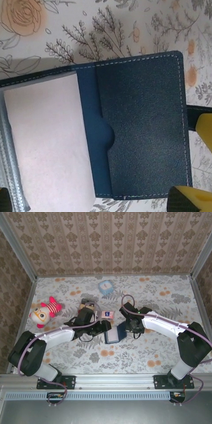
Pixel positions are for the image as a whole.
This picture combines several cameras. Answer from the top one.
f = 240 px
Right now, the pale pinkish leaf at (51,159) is 2.0 inches from the gripper tips.
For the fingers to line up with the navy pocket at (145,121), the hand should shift 1.6 inches right.
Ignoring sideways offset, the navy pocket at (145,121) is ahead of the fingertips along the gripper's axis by 3.0 inches.
